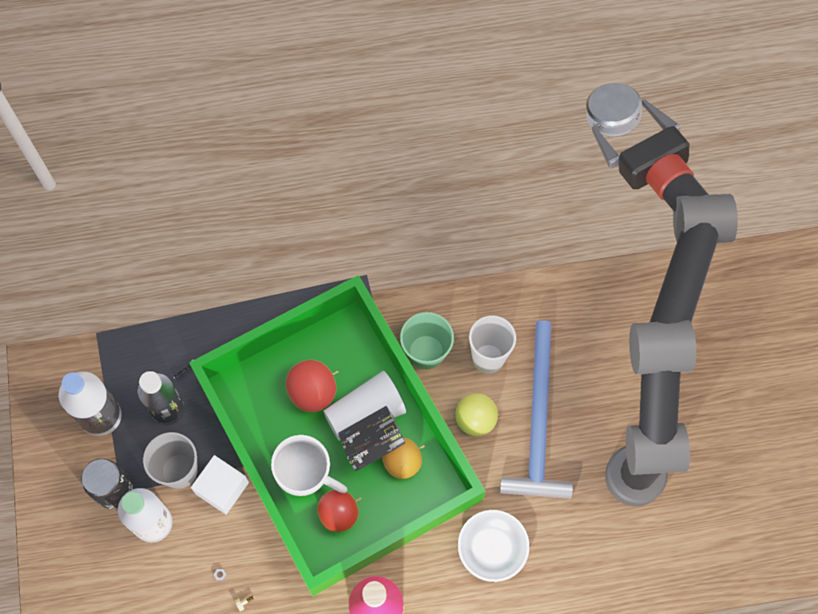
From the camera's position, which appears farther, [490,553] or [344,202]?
[344,202]

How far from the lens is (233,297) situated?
2854mm

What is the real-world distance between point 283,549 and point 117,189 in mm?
1266

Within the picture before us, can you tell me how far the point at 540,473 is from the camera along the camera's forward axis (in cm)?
198.3

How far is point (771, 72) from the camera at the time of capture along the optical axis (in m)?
3.056

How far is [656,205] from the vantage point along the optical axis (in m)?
2.935

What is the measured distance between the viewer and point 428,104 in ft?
9.915

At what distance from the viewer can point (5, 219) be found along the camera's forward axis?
2.916 meters

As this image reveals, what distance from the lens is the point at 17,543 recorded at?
6.454 feet

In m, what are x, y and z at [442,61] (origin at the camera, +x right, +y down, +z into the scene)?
(0.080, -0.589, 3.062)

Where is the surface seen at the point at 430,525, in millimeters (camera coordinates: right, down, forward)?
(32, 331, 1935)

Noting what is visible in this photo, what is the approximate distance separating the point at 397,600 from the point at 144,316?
1297 millimetres

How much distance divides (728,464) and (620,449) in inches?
7.03

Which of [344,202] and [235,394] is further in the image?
[344,202]

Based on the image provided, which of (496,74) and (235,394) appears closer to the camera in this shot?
(235,394)

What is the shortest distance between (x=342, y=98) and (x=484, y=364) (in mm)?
1209

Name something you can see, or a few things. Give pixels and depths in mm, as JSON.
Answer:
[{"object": "hammer", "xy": [538, 429], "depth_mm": 2006}, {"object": "jar", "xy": [105, 482], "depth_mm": 1904}]

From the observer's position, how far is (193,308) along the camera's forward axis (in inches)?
112.00
